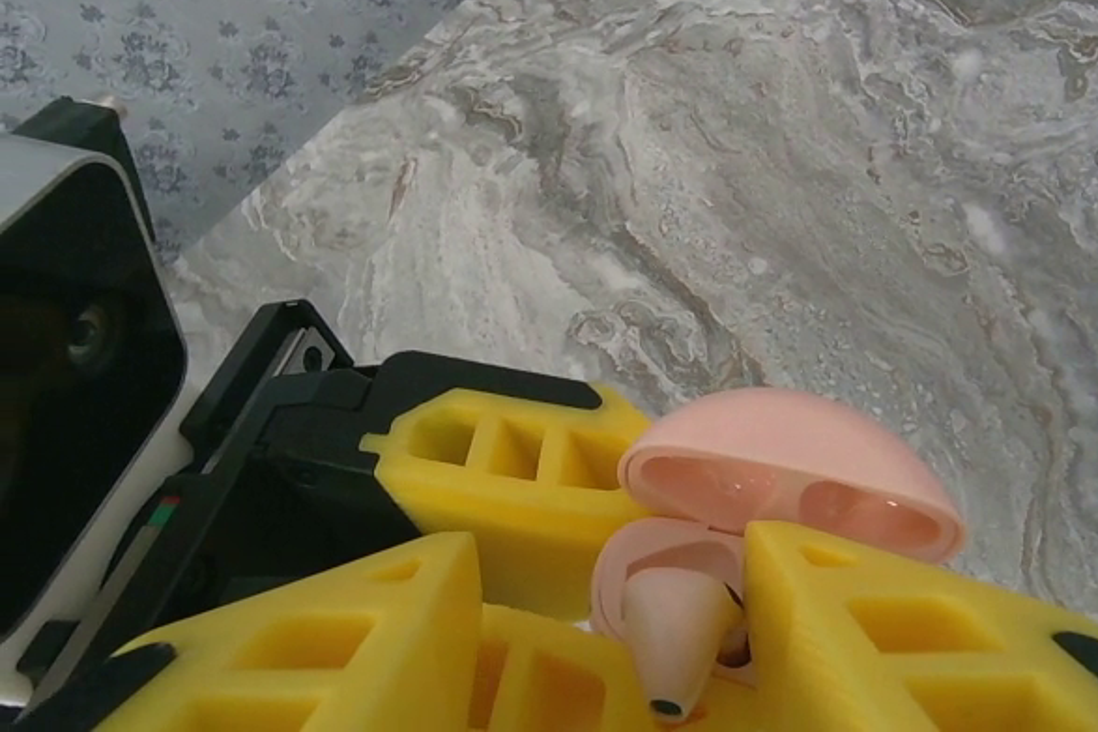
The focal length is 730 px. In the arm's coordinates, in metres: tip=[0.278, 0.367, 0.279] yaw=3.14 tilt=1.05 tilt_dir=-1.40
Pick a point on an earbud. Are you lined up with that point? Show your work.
Earbud: pixel (670, 620)
Where the gripper would land, going straight down: (624, 569)
Gap right in the picture ≈ 0.007 m
Gap up in the picture ≈ -0.007 m
Picture right, in the arm's axes = (cos(yaw), sin(yaw)) = (cos(3.14), sin(3.14)) = (-1.000, 0.002)
Picture up, in the arm's axes = (-sin(yaw), cos(yaw)) = (-0.002, -1.000)
Move = gap right × picture right + gap up × picture up = 0.007 × (-1.000, 0.002) + (-0.007) × (-0.002, -1.000) = (-0.007, 0.007) m
New position = tip + move = (0.278, 0.367) + (-0.007, 0.007) = (0.271, 0.374) m
Length of the move = √((-0.007)² + 0.007²) = 0.010 m
Lined up (within 0.02 m)? 0.010 < 0.02, so yes
